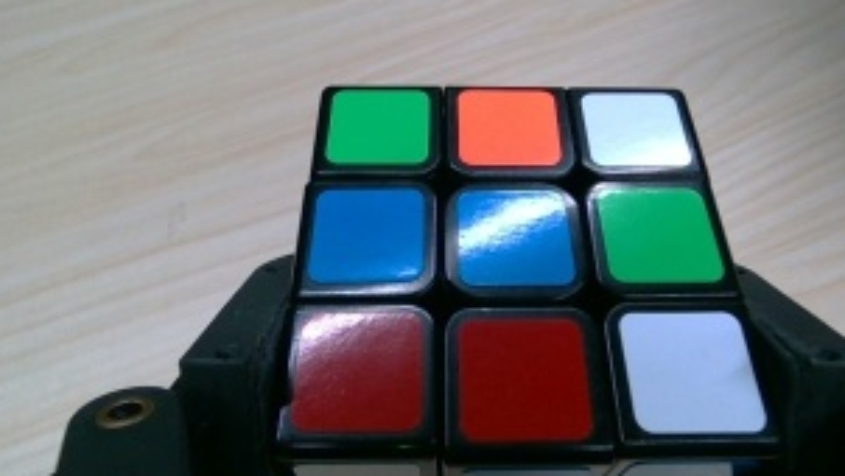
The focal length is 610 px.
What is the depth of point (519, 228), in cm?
8.1
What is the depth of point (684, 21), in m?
0.299
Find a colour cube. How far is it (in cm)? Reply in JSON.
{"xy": [524, 390], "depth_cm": 6.8}
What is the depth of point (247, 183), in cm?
24.3
